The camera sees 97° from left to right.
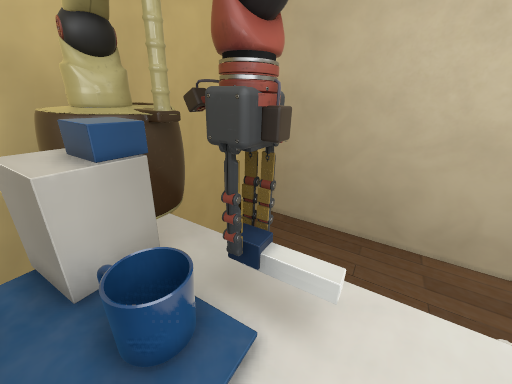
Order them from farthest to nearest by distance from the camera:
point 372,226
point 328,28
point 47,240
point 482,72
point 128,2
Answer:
point 372,226, point 328,28, point 482,72, point 128,2, point 47,240

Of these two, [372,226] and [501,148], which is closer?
[501,148]

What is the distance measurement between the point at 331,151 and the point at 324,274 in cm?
185.9

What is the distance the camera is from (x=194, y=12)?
1.236 m

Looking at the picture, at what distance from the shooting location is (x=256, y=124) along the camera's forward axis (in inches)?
8.98

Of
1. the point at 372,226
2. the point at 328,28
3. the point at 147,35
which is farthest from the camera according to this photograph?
the point at 372,226

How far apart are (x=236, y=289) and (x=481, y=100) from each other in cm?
191.8

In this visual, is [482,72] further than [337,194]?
No

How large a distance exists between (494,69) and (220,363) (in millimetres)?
2037

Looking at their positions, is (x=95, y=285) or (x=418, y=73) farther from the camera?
(x=418, y=73)

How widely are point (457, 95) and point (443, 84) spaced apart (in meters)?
0.111

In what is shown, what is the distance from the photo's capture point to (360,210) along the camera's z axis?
2.002m

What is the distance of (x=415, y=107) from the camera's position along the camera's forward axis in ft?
5.221

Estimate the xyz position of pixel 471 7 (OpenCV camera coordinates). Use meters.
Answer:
(1.249, -1.069, 1.322)

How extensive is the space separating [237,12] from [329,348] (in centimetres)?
37.8

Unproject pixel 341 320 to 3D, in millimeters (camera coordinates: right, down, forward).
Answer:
(122, 183, 325)

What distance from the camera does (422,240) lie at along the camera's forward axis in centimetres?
182.6

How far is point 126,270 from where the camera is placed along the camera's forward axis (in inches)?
10.62

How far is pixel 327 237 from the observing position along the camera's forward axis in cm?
204.9

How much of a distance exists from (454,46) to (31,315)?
2152 millimetres

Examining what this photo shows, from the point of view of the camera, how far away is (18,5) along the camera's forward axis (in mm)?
696

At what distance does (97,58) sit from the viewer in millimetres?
609

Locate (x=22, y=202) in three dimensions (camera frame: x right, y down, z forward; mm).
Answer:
(-289, 13, 282)
